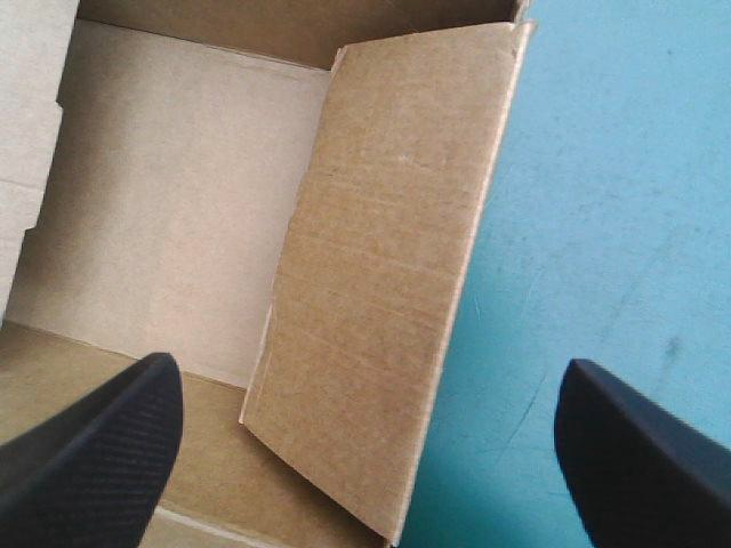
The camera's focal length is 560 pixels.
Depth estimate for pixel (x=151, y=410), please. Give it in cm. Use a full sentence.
The distance between the lens and pixel (x=151, y=410) is 10.5cm.
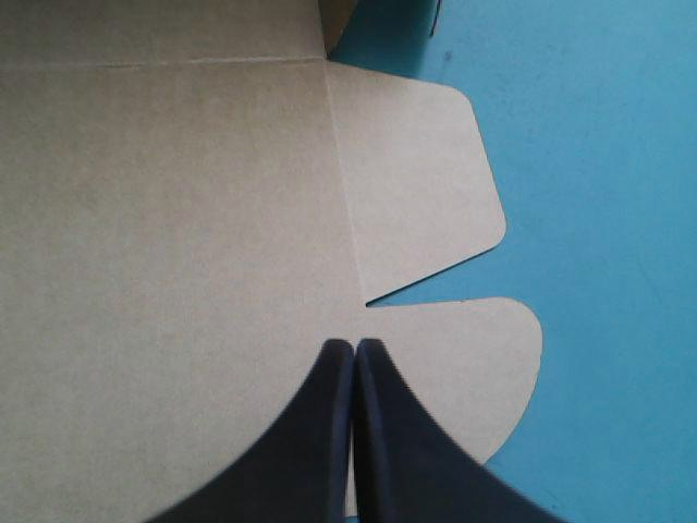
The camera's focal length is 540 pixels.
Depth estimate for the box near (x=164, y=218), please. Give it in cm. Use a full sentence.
The distance between the lens and the box near (x=164, y=218) is 31.4cm.
